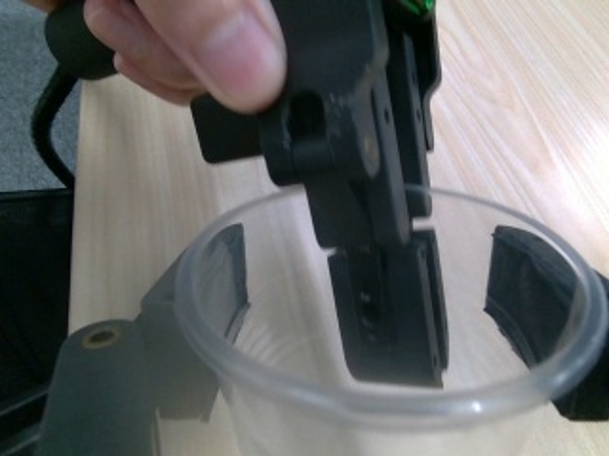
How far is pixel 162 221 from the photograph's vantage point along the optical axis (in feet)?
0.612

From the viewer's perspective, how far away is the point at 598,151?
0.830 feet

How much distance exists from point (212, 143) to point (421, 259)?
5.9 cm

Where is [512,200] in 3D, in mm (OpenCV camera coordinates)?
(115, -15, 221)

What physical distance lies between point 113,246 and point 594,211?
251 millimetres

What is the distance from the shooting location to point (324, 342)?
166 millimetres

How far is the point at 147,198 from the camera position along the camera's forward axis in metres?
0.192

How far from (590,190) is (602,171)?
22 millimetres

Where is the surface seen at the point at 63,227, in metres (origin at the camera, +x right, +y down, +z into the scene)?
(-0.172, -0.001, 0.306)

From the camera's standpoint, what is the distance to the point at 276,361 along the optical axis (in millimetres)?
156

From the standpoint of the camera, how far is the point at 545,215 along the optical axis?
21.8 centimetres

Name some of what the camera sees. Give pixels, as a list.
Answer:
- cup (389, 403)

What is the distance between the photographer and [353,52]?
2.85 inches

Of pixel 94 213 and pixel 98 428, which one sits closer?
pixel 98 428

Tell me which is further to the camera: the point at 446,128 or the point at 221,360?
the point at 446,128

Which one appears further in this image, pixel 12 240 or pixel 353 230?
pixel 12 240

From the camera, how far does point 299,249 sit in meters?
0.184

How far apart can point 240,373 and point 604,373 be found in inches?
2.48
